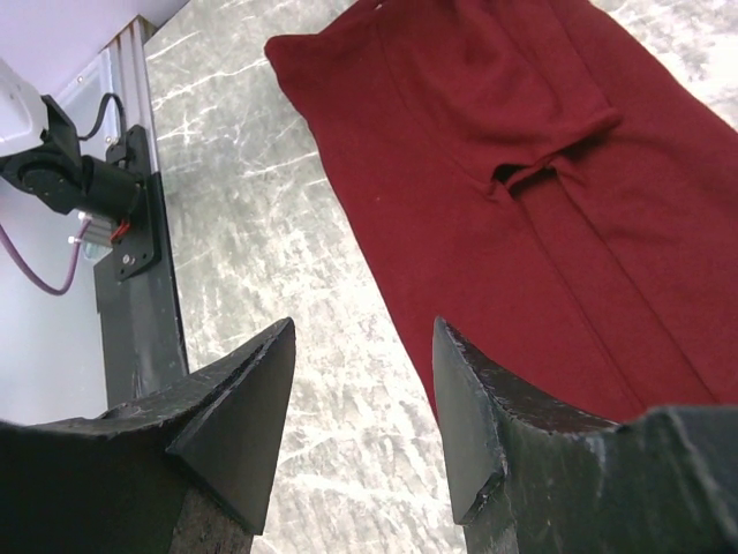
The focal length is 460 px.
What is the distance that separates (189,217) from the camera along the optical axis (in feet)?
1.64

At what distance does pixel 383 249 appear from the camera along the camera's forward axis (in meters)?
0.36

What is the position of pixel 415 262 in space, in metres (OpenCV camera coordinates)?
(0.029, -0.009, 0.347)

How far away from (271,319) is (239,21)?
0.37m

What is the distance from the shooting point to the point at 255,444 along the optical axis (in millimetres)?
103

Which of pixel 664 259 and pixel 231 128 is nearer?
pixel 664 259

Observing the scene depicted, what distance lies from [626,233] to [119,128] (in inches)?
24.33

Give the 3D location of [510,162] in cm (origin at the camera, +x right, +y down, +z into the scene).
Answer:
(9.3, -7.9, 31.9)

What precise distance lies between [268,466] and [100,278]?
535 millimetres

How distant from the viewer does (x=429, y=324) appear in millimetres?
334

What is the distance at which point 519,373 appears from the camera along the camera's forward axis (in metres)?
0.30

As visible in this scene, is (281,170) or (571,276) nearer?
(571,276)

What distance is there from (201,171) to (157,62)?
0.711 feet

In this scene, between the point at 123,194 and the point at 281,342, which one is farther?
the point at 123,194

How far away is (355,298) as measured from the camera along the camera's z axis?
1.221 ft

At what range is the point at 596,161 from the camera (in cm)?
29.5

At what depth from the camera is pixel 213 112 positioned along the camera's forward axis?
20.35 inches

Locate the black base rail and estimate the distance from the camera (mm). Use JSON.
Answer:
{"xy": [133, 255], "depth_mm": 516}
